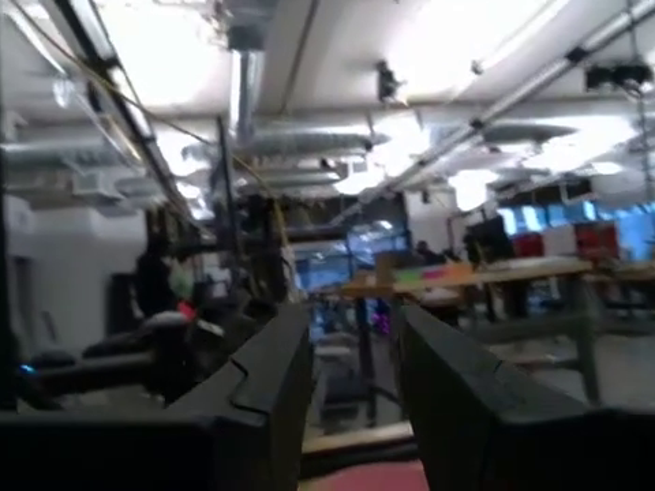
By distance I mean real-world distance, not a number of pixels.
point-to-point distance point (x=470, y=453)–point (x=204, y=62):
3.46 meters
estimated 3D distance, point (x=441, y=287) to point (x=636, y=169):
4.07 meters
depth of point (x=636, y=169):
5.18 meters
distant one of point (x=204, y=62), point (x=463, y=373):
point (x=204, y=62)
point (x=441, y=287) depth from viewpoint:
2.50 meters
